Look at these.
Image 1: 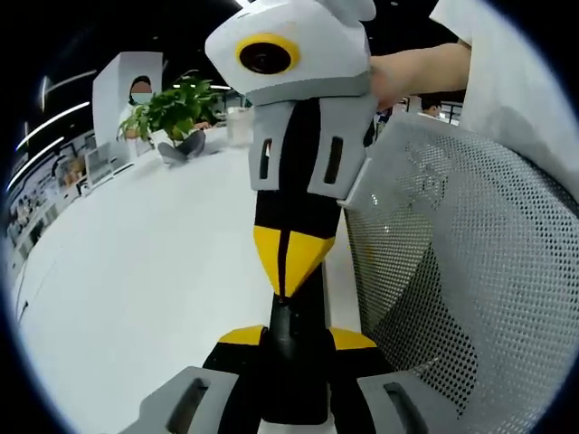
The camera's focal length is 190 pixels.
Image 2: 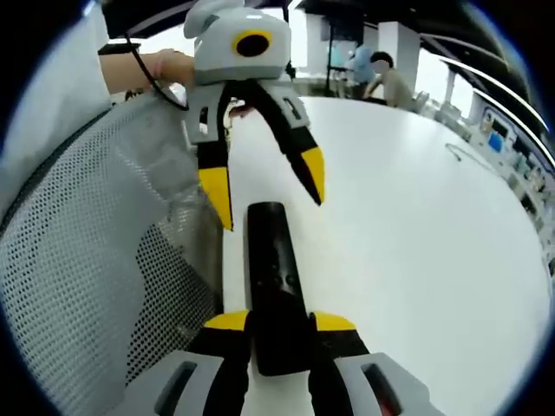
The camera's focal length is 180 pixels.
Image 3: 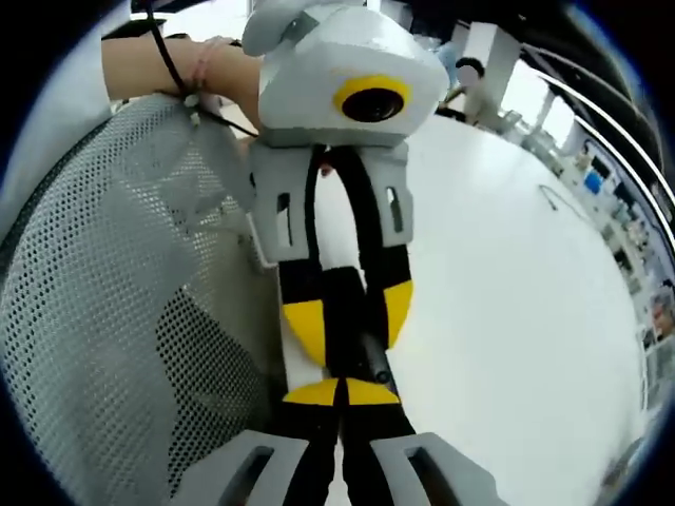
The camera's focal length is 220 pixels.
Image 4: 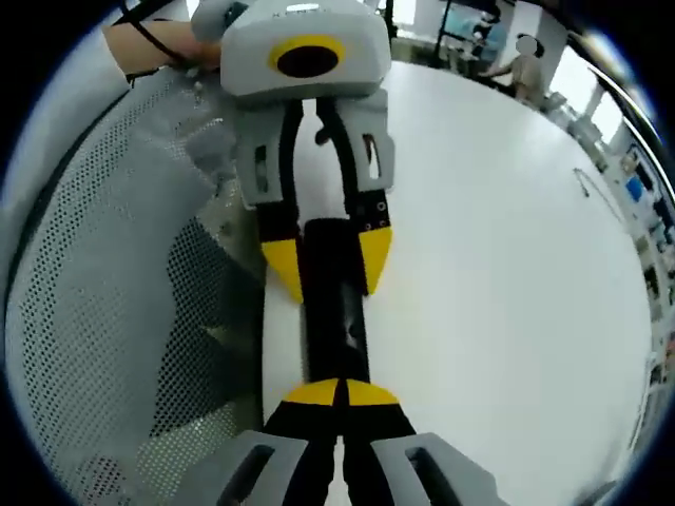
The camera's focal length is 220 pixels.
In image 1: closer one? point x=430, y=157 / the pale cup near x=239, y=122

point x=430, y=157

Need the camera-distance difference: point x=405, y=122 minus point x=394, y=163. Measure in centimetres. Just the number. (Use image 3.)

-3.6

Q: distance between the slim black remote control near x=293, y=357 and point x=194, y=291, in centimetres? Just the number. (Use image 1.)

11.0

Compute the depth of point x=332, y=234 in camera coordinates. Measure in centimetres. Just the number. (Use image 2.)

17.1

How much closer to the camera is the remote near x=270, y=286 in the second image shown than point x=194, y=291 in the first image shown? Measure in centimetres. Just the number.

3.0

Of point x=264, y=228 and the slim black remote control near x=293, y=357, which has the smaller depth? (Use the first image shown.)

slim black remote control near x=293, y=357

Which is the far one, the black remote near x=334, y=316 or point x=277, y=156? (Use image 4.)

black remote near x=334, y=316

